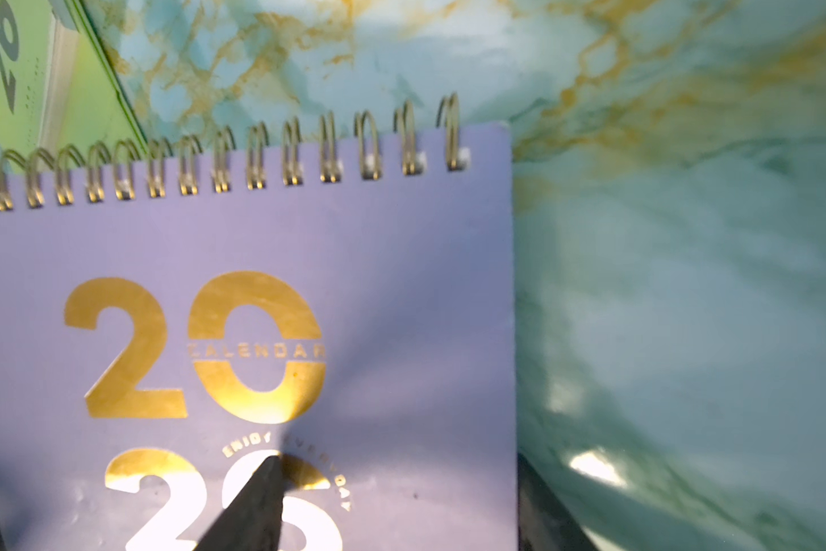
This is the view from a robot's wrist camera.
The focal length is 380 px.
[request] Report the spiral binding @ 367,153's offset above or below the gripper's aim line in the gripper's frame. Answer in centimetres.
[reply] 7.1 cm up
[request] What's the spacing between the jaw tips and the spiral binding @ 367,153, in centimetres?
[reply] 7.3 cm
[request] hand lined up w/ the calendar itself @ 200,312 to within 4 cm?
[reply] No
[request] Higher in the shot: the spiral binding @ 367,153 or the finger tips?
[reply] The spiral binding @ 367,153
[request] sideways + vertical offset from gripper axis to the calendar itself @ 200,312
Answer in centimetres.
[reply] 4.4 cm left / 3.7 cm up
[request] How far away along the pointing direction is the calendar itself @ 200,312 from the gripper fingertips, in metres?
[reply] 0.013 m
